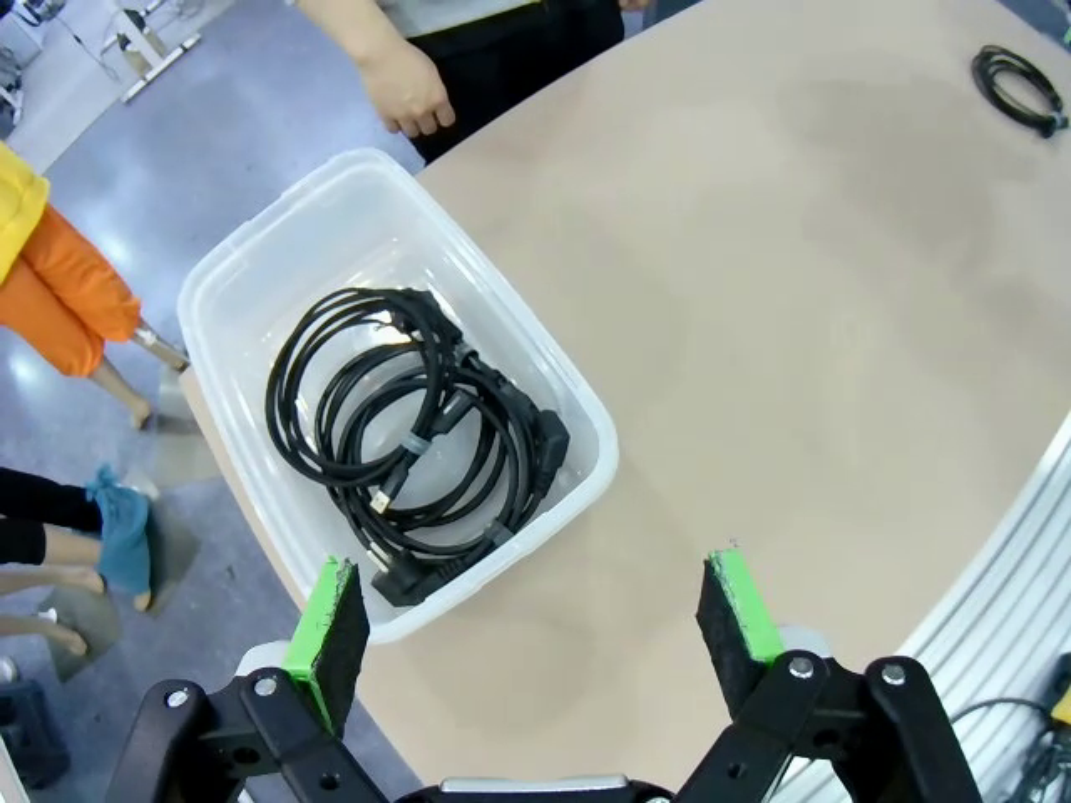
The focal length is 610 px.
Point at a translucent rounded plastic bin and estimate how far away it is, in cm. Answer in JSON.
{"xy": [355, 225], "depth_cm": 48.9}
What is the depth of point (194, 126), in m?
1.996
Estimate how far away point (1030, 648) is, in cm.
46.1
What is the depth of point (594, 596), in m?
0.421
